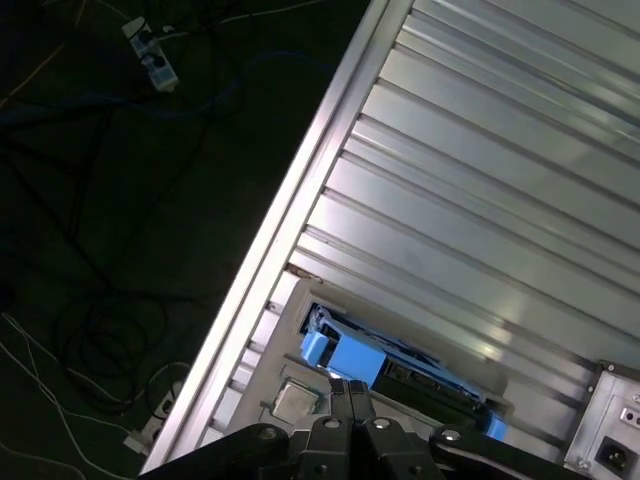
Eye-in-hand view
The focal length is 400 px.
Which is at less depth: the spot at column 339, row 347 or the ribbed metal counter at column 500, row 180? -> the spot at column 339, row 347
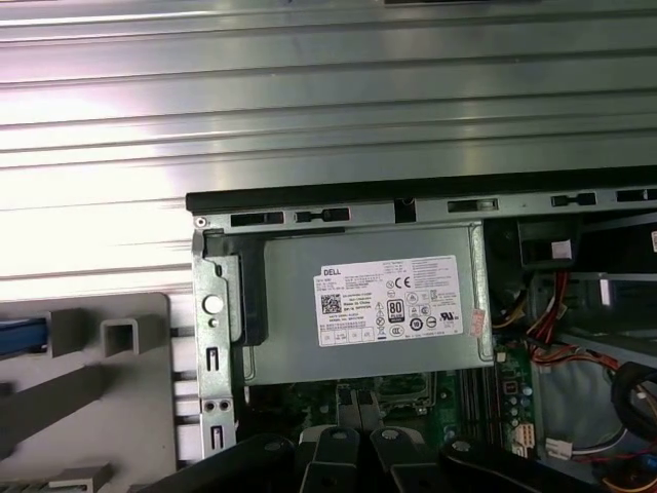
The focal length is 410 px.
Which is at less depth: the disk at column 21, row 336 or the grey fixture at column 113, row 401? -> the disk
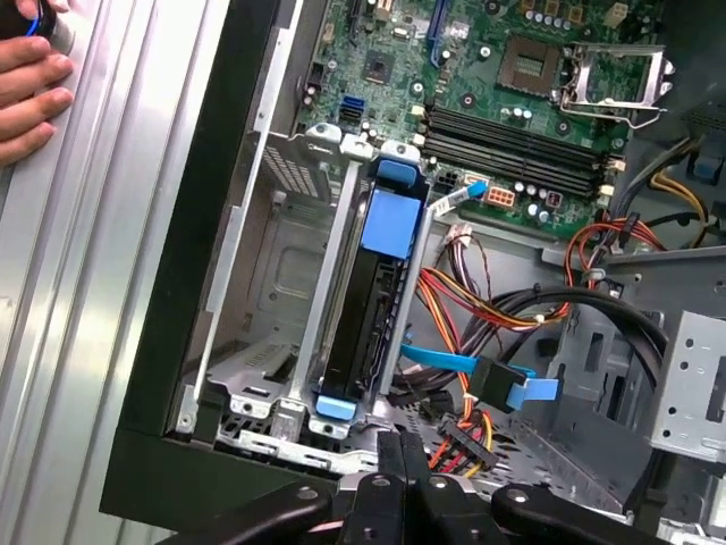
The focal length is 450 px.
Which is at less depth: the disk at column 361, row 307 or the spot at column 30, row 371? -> the disk at column 361, row 307
